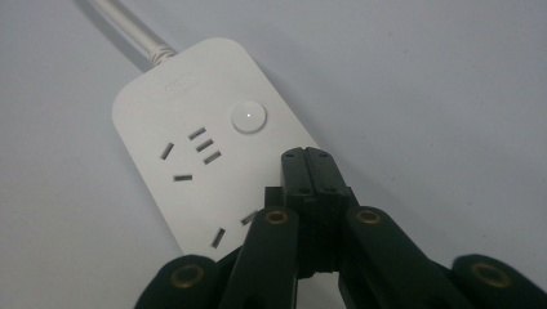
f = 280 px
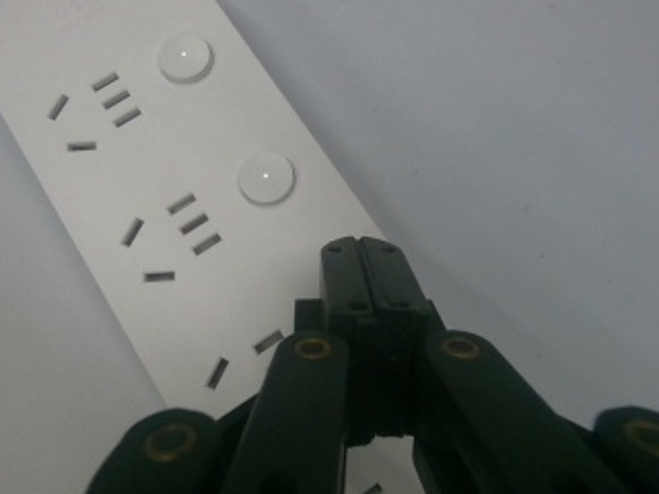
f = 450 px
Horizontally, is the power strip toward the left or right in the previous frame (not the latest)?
Left.
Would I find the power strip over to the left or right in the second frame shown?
Left.
